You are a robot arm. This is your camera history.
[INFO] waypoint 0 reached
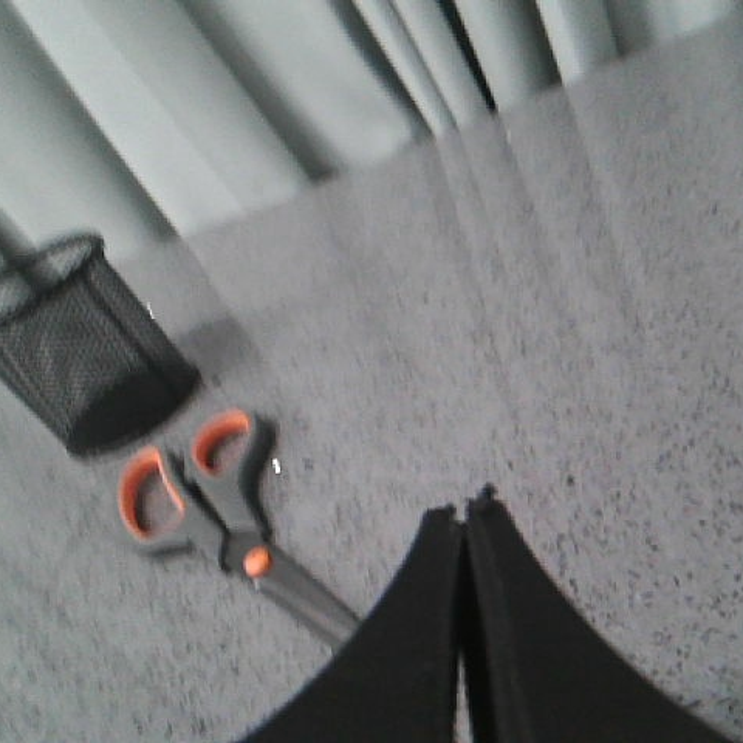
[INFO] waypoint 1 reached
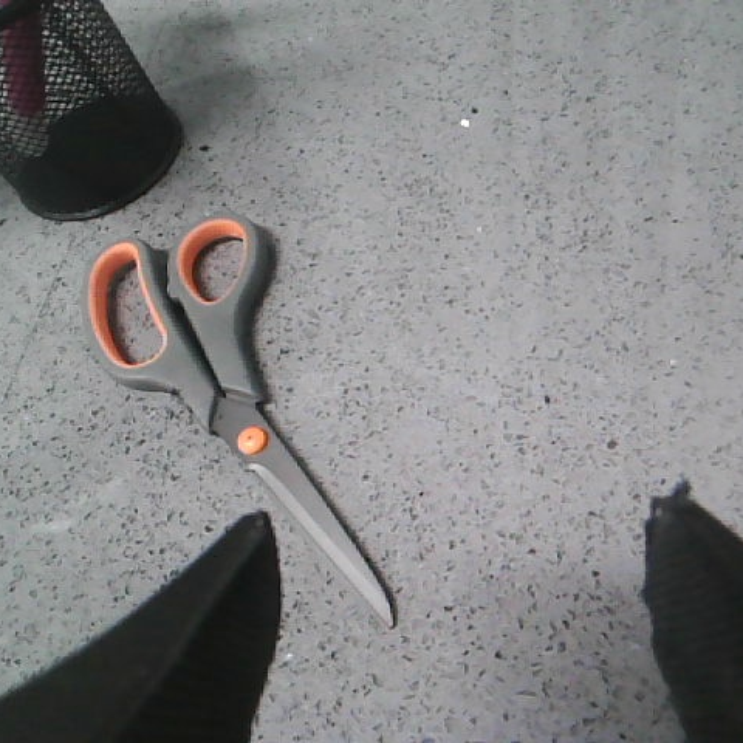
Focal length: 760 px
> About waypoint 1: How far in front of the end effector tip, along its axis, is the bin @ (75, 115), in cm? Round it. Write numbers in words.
Twenty-five centimetres
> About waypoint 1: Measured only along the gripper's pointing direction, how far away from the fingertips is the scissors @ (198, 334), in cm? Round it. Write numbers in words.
Eighteen centimetres
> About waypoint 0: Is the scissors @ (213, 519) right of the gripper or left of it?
Left
